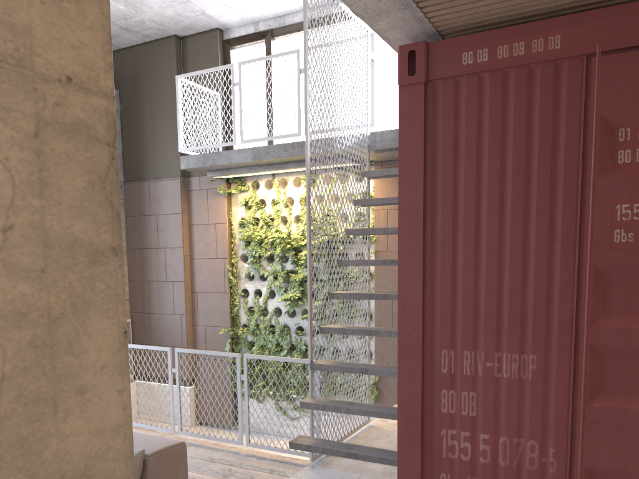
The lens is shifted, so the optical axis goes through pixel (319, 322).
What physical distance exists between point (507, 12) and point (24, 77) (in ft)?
9.34

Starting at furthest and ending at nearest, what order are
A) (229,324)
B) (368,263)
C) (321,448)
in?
(229,324)
(368,263)
(321,448)

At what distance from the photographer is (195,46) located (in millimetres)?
7783

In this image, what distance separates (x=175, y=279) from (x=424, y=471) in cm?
572

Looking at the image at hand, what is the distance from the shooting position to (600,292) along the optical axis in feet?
9.67

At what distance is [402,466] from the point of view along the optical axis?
360 centimetres

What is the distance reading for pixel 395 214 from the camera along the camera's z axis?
6610 millimetres

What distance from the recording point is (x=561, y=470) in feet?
10.4

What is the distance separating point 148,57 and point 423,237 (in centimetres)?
656

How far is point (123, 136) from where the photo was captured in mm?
8448

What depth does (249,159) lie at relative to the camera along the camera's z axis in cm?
654

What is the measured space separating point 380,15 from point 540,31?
864mm

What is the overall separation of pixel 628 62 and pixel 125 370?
2.89m

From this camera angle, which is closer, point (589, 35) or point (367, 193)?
point (589, 35)

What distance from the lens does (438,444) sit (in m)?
3.49

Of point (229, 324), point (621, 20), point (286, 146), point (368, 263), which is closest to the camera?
point (621, 20)

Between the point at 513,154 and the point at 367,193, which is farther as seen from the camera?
the point at 367,193

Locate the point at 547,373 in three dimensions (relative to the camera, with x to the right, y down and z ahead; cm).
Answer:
(131, 30, 314)

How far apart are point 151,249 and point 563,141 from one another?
22.0 ft

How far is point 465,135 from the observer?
3.21 meters

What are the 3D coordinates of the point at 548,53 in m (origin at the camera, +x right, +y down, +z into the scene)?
(1.23, -1.44, 2.94)

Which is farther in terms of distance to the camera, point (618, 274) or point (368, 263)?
point (368, 263)

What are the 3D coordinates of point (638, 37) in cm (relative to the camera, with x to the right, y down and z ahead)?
(160, -143, 275)
